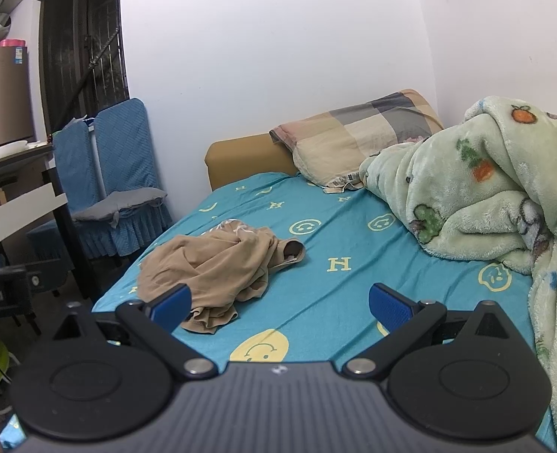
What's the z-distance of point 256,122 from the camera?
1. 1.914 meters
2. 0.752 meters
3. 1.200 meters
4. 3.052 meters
3
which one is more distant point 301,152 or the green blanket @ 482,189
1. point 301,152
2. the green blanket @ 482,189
1
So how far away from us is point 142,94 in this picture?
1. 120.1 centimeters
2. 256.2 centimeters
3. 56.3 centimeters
1
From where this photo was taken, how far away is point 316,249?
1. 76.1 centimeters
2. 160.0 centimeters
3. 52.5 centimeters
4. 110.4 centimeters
3
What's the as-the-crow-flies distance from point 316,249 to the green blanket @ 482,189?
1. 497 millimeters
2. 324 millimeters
2
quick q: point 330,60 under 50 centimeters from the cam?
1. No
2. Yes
1
